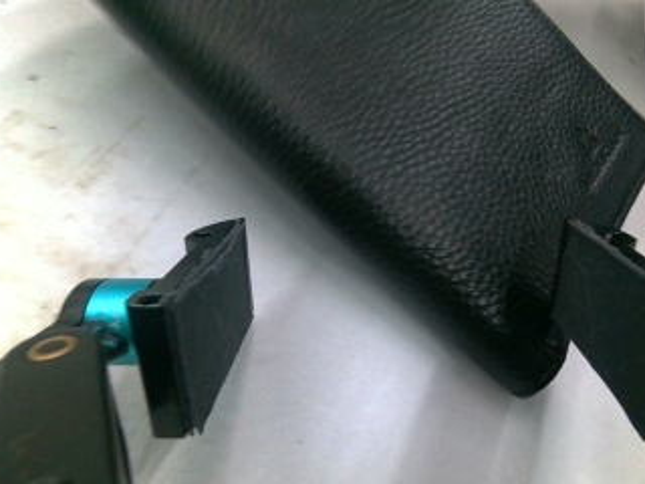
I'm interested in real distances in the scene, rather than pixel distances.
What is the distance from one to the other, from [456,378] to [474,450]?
1.7cm

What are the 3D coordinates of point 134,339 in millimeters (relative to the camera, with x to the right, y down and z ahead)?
(-27, 14, 66)

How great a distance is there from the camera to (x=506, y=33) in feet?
0.46

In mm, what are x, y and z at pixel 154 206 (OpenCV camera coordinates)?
(-44, -9, 120)

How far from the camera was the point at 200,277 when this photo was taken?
0.07m

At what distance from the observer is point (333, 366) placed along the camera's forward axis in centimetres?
10.5

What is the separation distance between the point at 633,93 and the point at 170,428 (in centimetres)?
22.8

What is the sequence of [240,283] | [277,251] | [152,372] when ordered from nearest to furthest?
[152,372]
[240,283]
[277,251]

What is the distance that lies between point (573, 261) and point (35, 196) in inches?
5.06

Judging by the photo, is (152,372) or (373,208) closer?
(152,372)

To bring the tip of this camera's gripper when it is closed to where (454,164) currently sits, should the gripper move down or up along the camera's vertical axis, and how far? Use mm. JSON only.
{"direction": "up", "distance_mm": 26}

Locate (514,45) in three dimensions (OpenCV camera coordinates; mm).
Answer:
(63, -64, 137)

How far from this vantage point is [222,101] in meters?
0.10

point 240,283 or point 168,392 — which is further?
point 240,283

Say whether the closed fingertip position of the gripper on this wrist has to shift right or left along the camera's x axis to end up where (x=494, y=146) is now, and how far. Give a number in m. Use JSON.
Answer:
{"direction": "right", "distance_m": 0.025}

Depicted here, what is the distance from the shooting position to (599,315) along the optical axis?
0.08 meters

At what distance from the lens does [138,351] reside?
0.07 m

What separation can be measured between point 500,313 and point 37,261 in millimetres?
106

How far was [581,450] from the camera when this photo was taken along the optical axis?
10.2 cm

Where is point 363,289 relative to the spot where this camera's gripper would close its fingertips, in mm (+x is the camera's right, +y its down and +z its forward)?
(-9, 5, 4)

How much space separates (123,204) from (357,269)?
0.208ft

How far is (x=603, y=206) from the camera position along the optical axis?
11.5cm

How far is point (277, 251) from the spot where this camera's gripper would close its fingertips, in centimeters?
3.3

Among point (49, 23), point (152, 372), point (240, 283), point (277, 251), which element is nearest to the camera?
point (152, 372)

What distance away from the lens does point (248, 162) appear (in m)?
0.13

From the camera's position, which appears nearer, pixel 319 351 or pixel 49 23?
pixel 319 351
